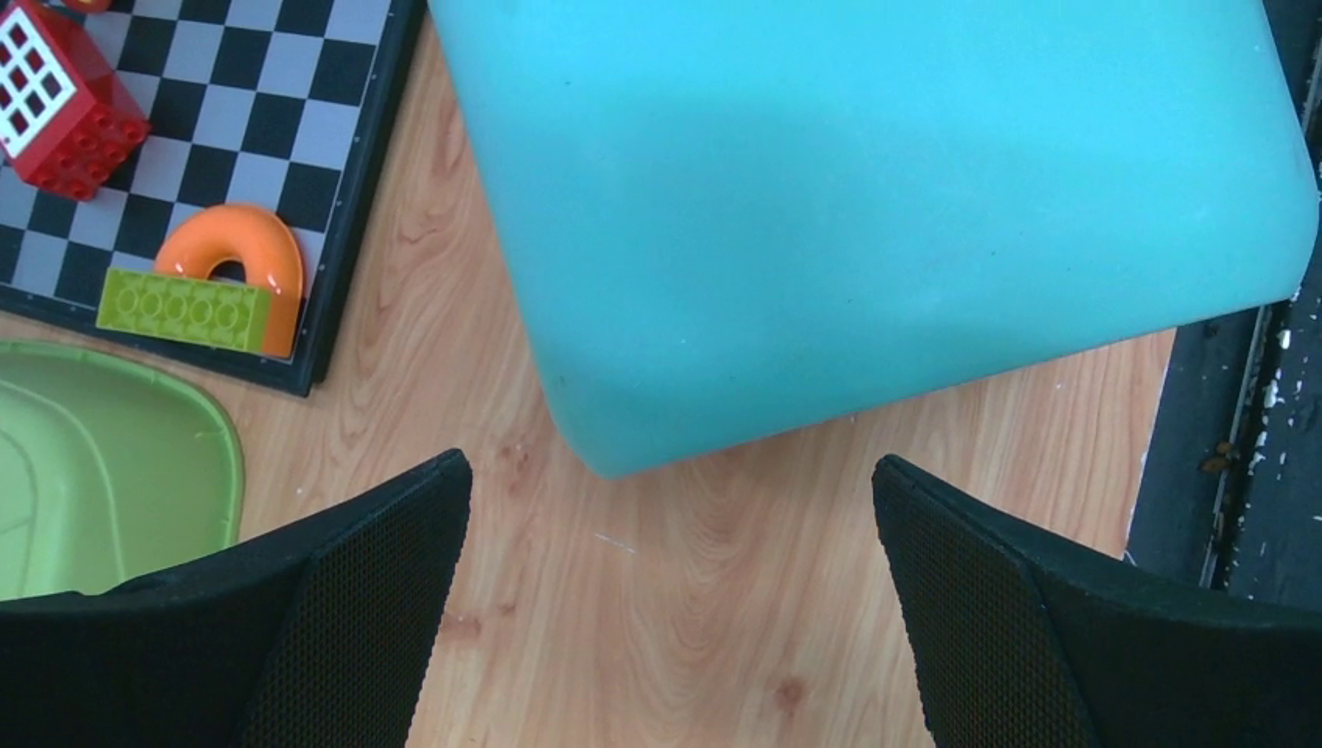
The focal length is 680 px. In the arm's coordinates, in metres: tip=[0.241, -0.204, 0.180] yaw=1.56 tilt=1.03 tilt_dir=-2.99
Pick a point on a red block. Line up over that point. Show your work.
Red block: at (75, 125)
Spot straight below the gripper: (769, 469)
Gap right in the picture ≈ -0.366 m
Gap up in the picture ≈ 0.179 m
Picture right, in the arm's axes = (cos(yaw), sin(yaw)) = (cos(1.56), sin(1.56)) = (0.011, 1.000)
Picture up, in the arm's axes = (-sin(yaw), cos(yaw)) = (-1.000, 0.011)
Move = gap right × picture right + gap up × picture up = -0.366 × (0.011, 1.000) + 0.179 × (-1.000, 0.011) = (-0.183, -0.364) m
Goal = tip + move = (0.241, -0.204) + (-0.183, -0.364) = (0.058, -0.568) m
Length of the move = √((-0.183)² + (-0.364)²) = 0.407 m
Lined up already (within 0.02 m)? 0.407 ≥ 0.02, so no
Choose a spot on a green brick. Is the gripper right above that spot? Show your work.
Green brick: at (208, 312)
Spot straight below the gripper: (769, 469)
Gap right in the picture ≈ -0.277 m
Gap up in the picture ≈ 0.074 m
Picture right, in the arm's axes = (cos(yaw), sin(yaw)) = (cos(1.56), sin(1.56)) = (0.011, 1.000)
Picture up, in the arm's axes = (-sin(yaw), cos(yaw)) = (-1.000, 0.011)
Move = gap right × picture right + gap up × picture up = -0.277 × (0.011, 1.000) + 0.074 × (-1.000, 0.011) = (-0.077, -0.276) m
Goal = tip + move = (0.241, -0.204) + (-0.077, -0.276) = (0.164, -0.480) m
Length of the move = √((-0.077)² + (-0.276)²) = 0.287 m
Lined up (within 0.02 m)? 0.287 ≥ 0.02, so no
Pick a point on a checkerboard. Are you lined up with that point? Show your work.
Checkerboard: at (264, 78)
Spot straight below the gripper: (769, 469)
Gap right in the picture ≈ -0.278 m
Gap up in the picture ≈ 0.214 m
Picture right, in the arm's axes = (cos(yaw), sin(yaw)) = (cos(1.56), sin(1.56)) = (0.011, 1.000)
Picture up, in the arm's axes = (-sin(yaw), cos(yaw)) = (-1.000, 0.011)
Move = gap right × picture right + gap up × picture up = -0.278 × (0.011, 1.000) + 0.214 × (-1.000, 0.011) = (-0.217, -0.276) m
Goal = tip + move = (0.241, -0.204) + (-0.217, -0.276) = (0.024, -0.480) m
Length of the move = √((-0.217)² + (-0.276)²) = 0.351 m
Lined up (within 0.02 m)? 0.351 ≥ 0.02, so no
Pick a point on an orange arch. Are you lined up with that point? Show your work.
Orange arch: at (240, 234)
Spot straight below the gripper: (769, 469)
Gap right in the picture ≈ -0.270 m
Gap up in the picture ≈ 0.118 m
Picture right, in the arm's axes = (cos(yaw), sin(yaw)) = (cos(1.56), sin(1.56)) = (0.011, 1.000)
Picture up, in the arm's axes = (-sin(yaw), cos(yaw)) = (-1.000, 0.011)
Move = gap right × picture right + gap up × picture up = -0.270 × (0.011, 1.000) + 0.118 × (-1.000, 0.011) = (-0.121, -0.269) m
Goal = tip + move = (0.241, -0.204) + (-0.121, -0.269) = (0.120, -0.473) m
Length of the move = √((-0.121)² + (-0.269)²) = 0.295 m
Lined up (within 0.02 m)? 0.295 ≥ 0.02, so no
